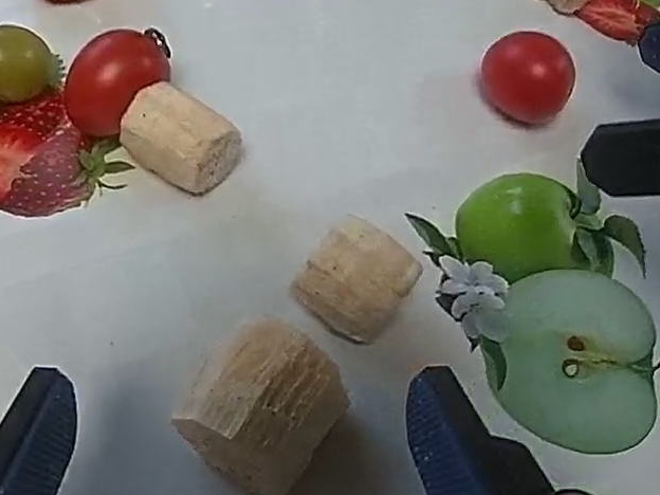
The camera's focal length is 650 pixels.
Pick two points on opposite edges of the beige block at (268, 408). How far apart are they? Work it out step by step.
Actual span: about 3.0 cm
Opposite edges: (205, 363), (318, 445)
Span in the image = sqrt((318 - 205)^2 + (445 - 363)^2) = 140 px
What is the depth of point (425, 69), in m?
0.224
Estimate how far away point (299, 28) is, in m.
0.235
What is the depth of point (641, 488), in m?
0.136
